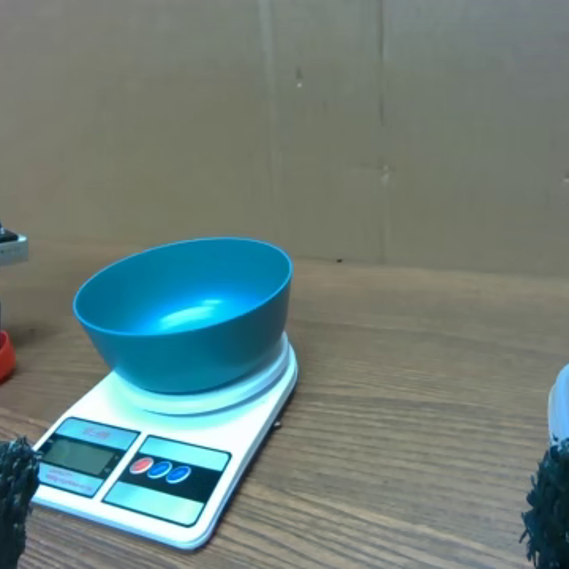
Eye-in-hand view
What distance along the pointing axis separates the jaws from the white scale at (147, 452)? 19.5 cm
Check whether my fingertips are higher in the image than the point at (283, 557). yes
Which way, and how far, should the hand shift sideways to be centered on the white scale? left: 9.7 cm
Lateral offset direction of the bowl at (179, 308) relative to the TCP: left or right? left
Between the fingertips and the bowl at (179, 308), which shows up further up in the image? the bowl at (179, 308)
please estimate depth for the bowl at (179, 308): 47.0 cm
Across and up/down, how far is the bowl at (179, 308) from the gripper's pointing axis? left: 10.3 cm / down: 14.7 cm
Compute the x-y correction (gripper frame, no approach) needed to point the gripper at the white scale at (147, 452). left: 9.7 cm / down: 17.8 cm
